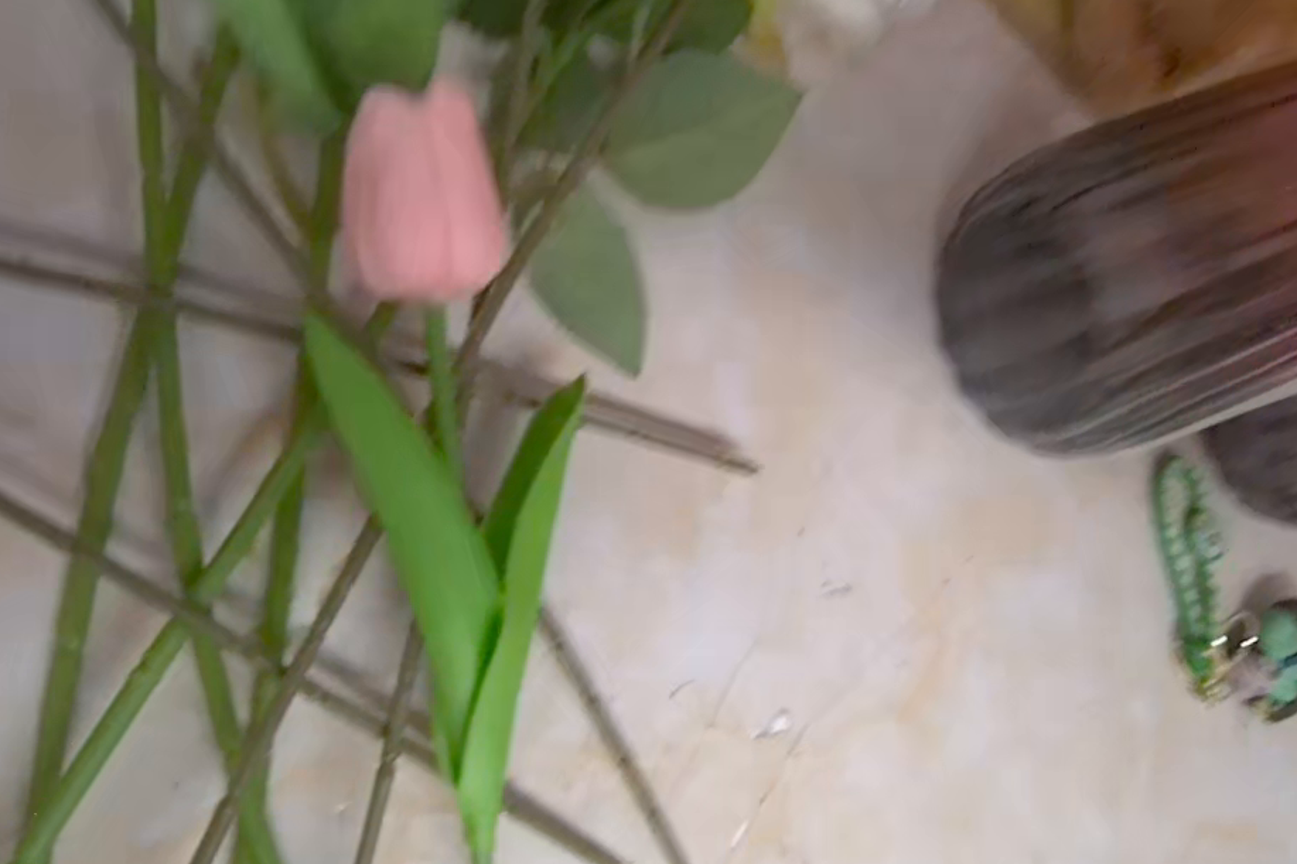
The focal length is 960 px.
<question>Width of the pink tulip located at (426, 217) please.</question>
<answer>~0.032 metres</answer>
<question>distance from camera to the pink tulip located at (426, 217)?</question>
<answer>~0.201 metres</answer>
